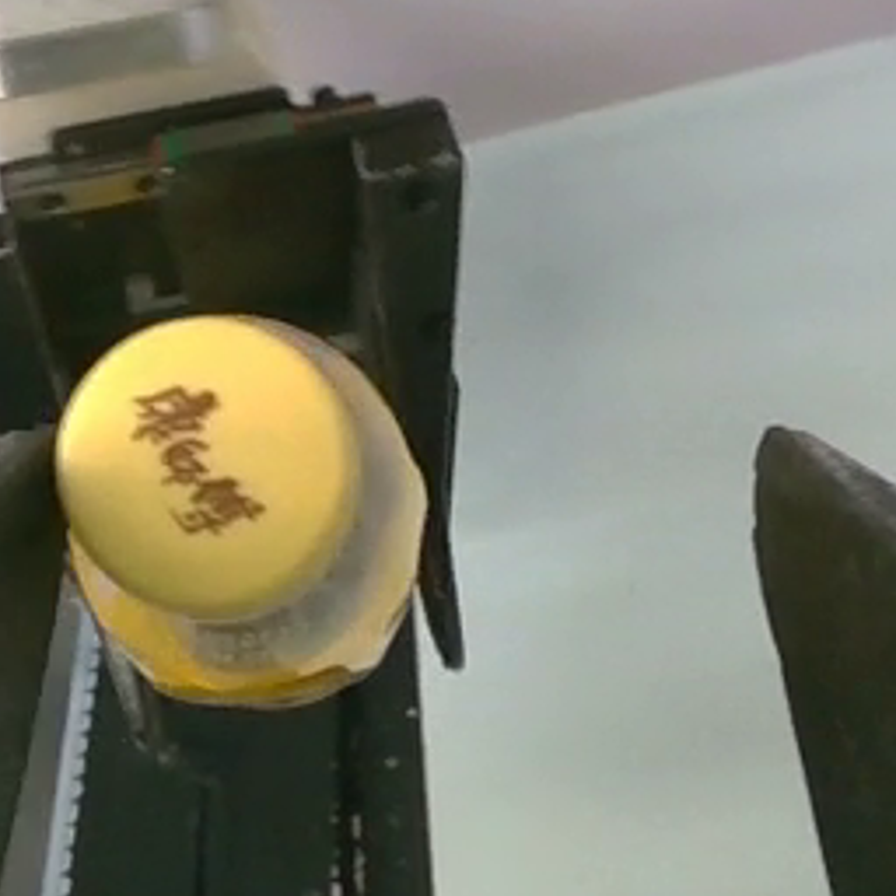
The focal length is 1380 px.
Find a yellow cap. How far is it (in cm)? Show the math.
Position in the image: (208, 449)
Edges: (57, 467), (358, 467)
Size in the image = 358 - 57 = 301 px
Physical size ≈ 3.1 cm
Distance = focal length · physical size / size in the image = 1380 · 3.1 / 301 = 14.2 cm
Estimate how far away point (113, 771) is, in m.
0.598
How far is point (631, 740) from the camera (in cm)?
55.0
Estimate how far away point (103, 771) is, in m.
0.599
